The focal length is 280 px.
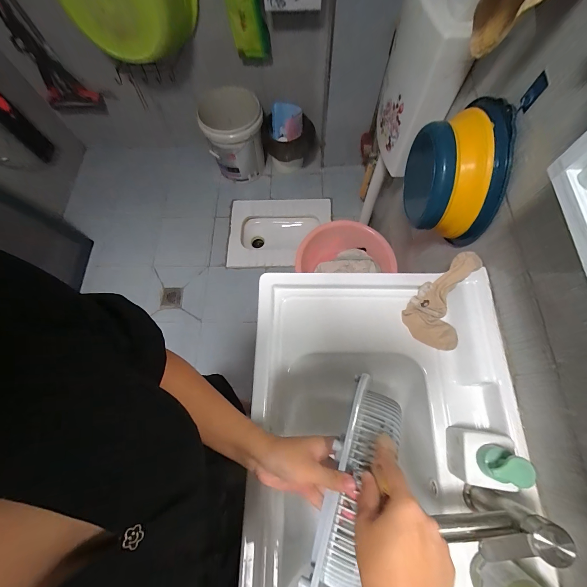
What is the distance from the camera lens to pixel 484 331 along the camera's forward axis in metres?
0.536

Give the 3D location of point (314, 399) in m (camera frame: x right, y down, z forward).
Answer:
(0.048, 0.239, 0.642)

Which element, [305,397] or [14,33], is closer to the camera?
[305,397]

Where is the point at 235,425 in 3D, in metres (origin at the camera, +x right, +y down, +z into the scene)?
(-0.069, 0.158, 0.342)

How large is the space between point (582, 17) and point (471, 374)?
21.43 inches

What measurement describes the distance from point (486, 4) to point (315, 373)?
687mm

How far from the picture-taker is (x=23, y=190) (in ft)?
4.515

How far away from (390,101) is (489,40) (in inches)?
15.68

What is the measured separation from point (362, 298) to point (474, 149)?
0.346 metres

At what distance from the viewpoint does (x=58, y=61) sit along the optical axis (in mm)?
1279

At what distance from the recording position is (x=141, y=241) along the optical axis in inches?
60.47

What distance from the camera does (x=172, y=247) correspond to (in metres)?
1.515

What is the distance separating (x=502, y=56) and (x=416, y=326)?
529mm

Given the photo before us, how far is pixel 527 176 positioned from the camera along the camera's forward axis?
46.4 centimetres

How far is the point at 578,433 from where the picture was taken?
433 mm

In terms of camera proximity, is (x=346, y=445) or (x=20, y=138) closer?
(x=346, y=445)

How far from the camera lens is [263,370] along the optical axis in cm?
60.4

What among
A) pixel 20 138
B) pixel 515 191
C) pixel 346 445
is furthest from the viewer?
pixel 20 138

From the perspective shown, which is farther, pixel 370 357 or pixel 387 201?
pixel 387 201

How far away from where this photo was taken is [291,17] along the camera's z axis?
1.192m

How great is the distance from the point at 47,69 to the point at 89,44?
345 mm

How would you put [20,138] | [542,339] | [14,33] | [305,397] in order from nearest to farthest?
[542,339], [305,397], [14,33], [20,138]

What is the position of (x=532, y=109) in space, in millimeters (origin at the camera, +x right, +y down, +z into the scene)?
(384, -296, 457)
